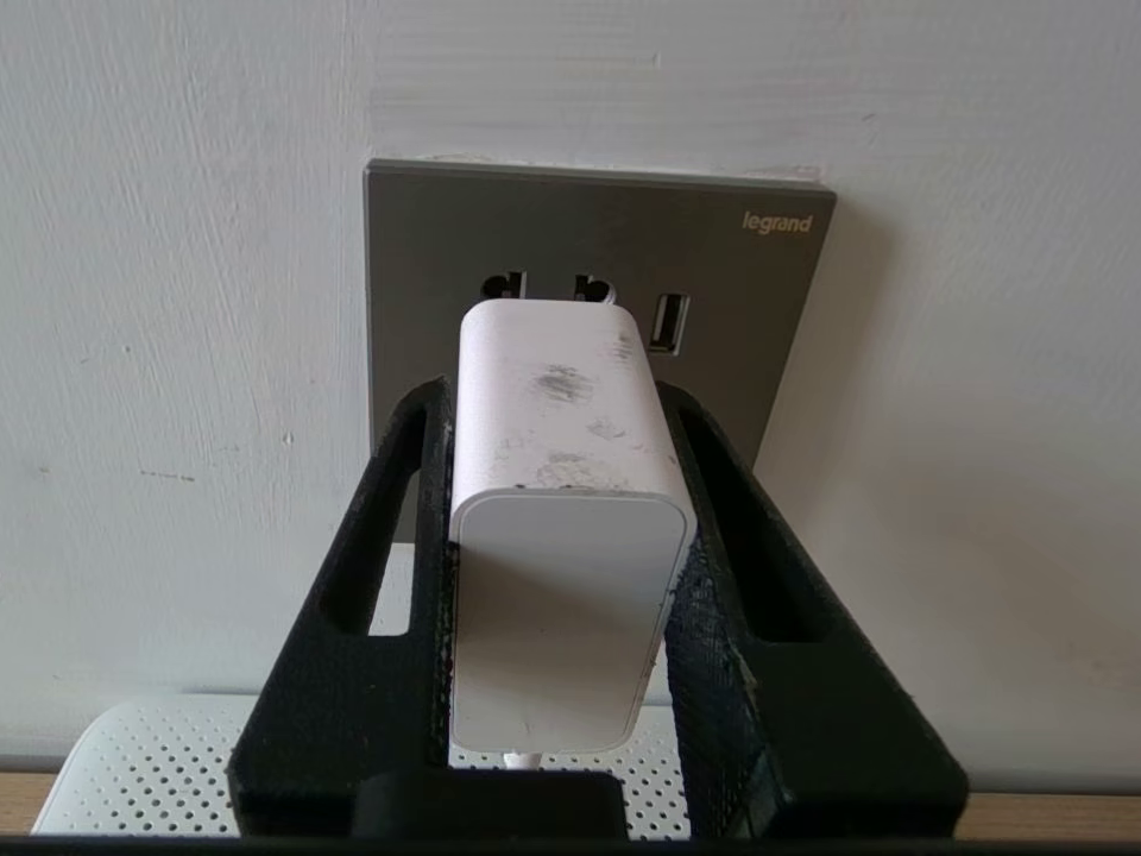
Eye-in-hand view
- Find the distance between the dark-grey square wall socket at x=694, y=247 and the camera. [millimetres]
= 139
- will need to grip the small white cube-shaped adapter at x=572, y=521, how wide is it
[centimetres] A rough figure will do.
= 3
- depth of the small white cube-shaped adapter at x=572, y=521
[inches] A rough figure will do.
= 3
